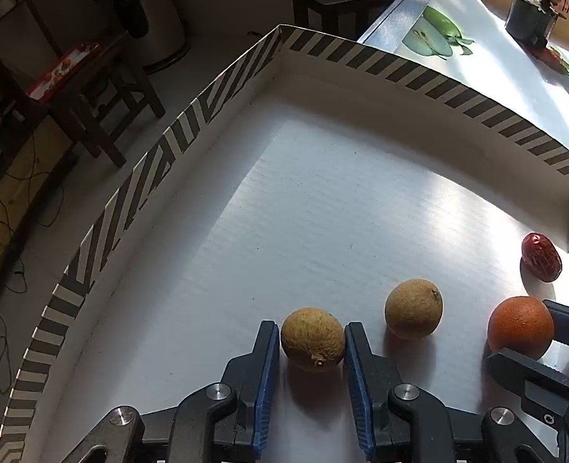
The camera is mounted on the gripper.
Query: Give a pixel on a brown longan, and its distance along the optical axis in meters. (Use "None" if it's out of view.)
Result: (312, 338), 0.105 m
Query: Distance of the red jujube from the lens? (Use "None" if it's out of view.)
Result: 0.118 m
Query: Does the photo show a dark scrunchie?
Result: no
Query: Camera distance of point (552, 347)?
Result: 0.115 m
